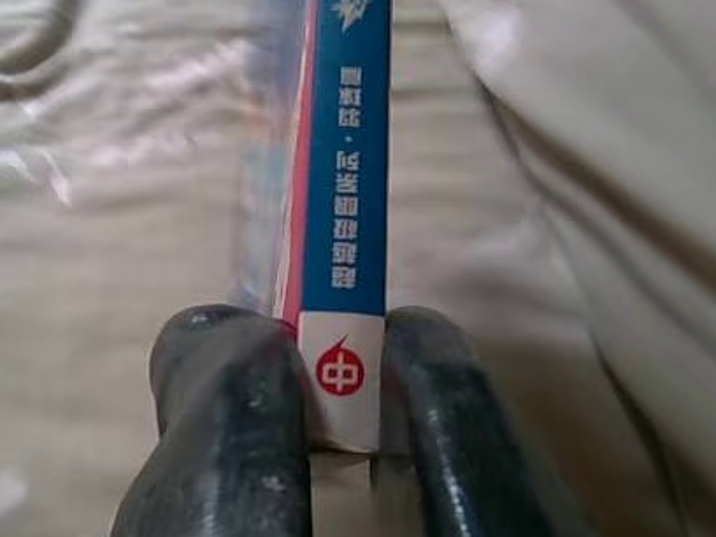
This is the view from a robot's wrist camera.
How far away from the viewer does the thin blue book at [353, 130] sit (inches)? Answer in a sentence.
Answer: Looking through the camera, the thin blue book at [353, 130] is about 4.0 in away.
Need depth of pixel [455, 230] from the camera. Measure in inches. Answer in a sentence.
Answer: From the viewpoint of this photo, pixel [455, 230] is 12.9 in away.
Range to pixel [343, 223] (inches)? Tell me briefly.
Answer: The camera depth at pixel [343, 223] is 3.8 in.
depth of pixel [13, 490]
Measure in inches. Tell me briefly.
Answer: In camera coordinates, pixel [13, 490] has a depth of 9.5 in.
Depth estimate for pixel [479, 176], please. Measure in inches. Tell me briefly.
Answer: Pixel [479, 176] is at a depth of 13.7 in.
